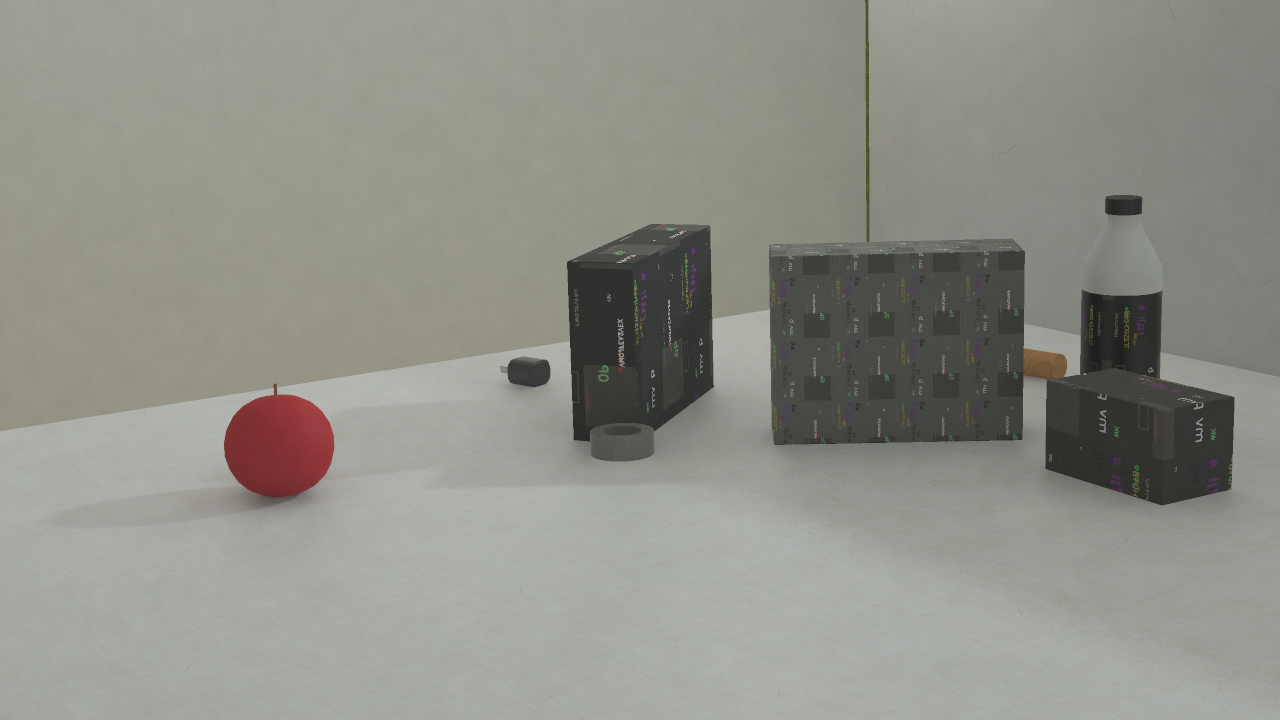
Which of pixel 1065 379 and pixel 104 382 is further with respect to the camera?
pixel 104 382

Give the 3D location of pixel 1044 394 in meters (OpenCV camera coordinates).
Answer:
(0.364, 0.031, 1.773)

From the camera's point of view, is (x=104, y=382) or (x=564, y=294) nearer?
(x=104, y=382)

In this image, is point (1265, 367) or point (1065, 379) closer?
point (1065, 379)

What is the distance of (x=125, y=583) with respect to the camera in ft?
4.341

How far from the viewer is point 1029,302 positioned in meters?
2.075

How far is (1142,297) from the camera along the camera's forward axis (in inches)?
63.73

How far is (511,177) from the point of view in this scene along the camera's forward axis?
14.664ft

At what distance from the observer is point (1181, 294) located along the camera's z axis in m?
1.898

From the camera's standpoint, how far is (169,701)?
1114 millimetres

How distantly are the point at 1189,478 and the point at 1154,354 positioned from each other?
0.726 ft

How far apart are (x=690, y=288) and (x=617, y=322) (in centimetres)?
15.1

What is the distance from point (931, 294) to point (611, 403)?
0.914 feet

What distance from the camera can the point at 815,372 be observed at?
5.290 feet

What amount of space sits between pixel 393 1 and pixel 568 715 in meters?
3.316

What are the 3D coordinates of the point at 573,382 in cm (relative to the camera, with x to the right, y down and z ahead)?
(-5.6, 1.9, 164.9)

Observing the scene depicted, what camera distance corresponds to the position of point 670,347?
1.712 m
